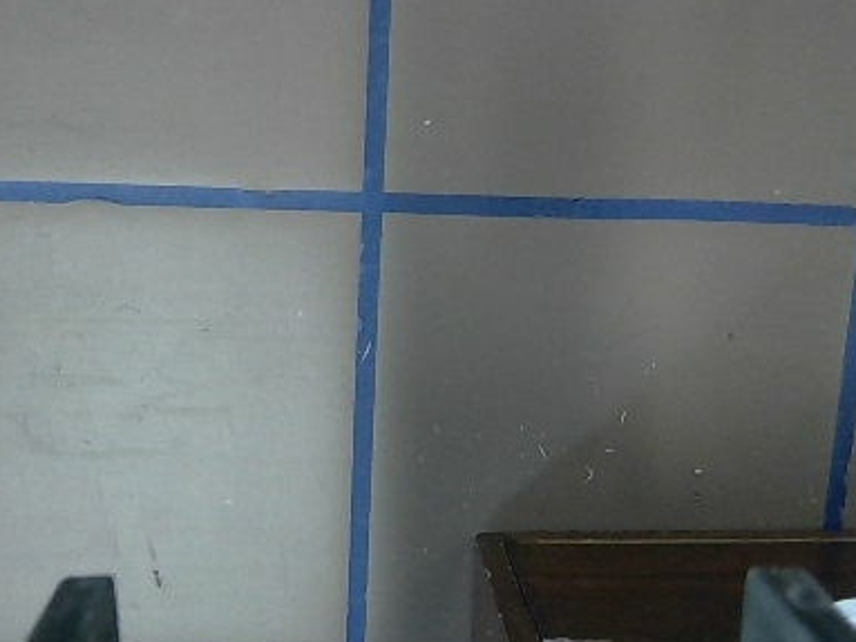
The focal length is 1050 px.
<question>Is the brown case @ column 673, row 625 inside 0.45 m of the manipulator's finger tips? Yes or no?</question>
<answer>Yes.</answer>
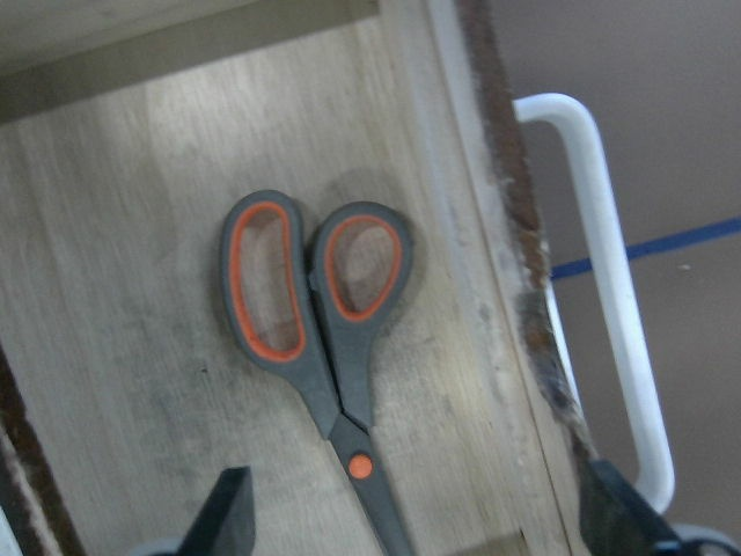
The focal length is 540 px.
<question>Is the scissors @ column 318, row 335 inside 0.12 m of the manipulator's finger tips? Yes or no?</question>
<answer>Yes.</answer>
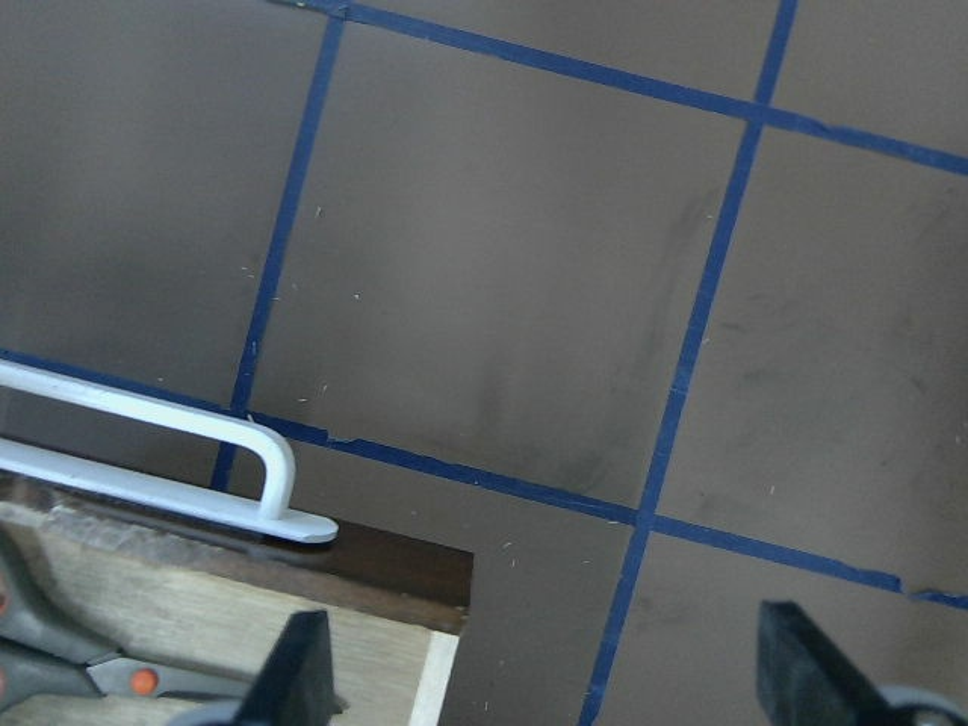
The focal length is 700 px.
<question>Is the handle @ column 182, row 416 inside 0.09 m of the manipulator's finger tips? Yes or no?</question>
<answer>No.</answer>
